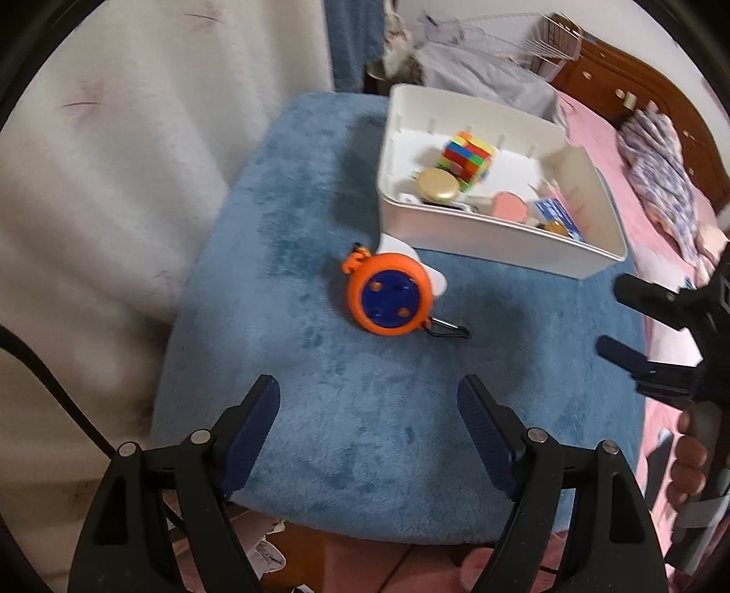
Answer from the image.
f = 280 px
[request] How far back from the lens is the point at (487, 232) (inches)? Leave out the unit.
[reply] 9.8
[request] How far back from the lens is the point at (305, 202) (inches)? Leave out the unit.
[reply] 13.7
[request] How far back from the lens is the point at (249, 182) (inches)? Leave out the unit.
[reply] 14.3
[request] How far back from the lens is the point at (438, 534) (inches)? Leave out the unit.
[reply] 8.5
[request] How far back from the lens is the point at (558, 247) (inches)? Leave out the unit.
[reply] 9.6
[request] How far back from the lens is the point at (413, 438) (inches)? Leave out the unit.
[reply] 10.0
